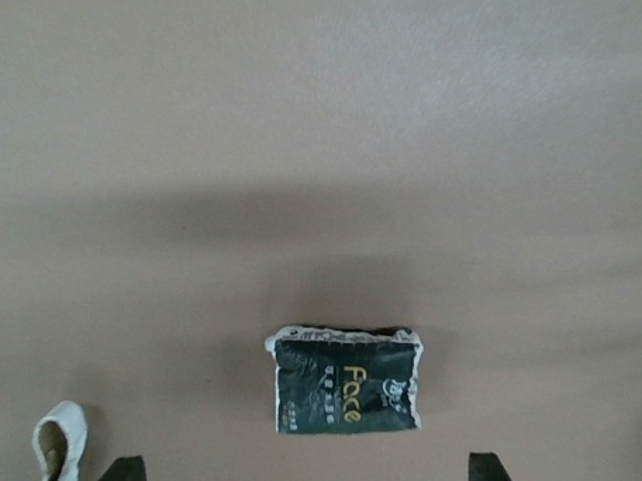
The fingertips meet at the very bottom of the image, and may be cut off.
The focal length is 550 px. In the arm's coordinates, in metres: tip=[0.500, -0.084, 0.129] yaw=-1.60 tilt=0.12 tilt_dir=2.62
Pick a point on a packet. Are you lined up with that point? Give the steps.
Packet: pixel (348, 380)
Where the gripper would land: (332, 336)
Gap right in the image ≈ 0.009 m
Gap up in the image ≈ -0.020 m
Image right, in the arm's axes = (cos(yaw), sin(yaw)) = (cos(-1.60), sin(-1.60)) = (-0.029, -1.000)
Image up, in the arm's axes = (-sin(yaw), cos(yaw)) = (1.000, -0.029)
Move = gap right × image right + gap up × image up = 0.009 × (-0.029, -1.000) + (-0.020) × (1.000, -0.029) = (-0.020, -0.008) m
Target = tip + move = (0.500, -0.084) + (-0.020, -0.008) = (0.480, -0.092) m
Length of the move = √((-0.020)² + (-0.008)²) = 0.022 m
Lined up (within 0.02 m)? 0.022 ≥ 0.02, so no
